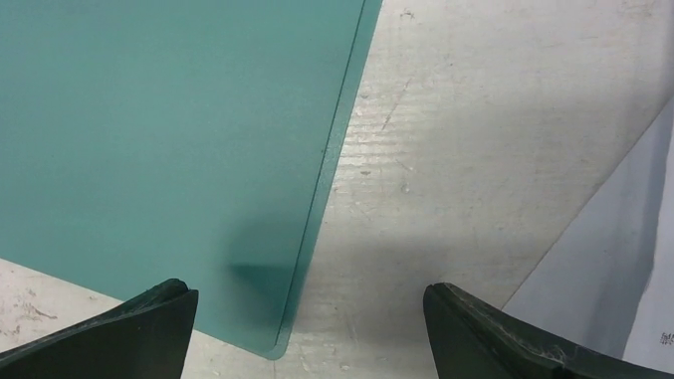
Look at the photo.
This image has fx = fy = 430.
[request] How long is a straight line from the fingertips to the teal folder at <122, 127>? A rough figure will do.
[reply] about 99 mm
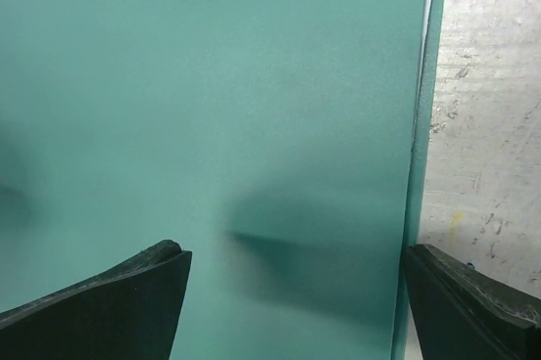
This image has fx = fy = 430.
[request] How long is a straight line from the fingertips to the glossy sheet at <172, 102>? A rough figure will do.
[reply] about 83 mm
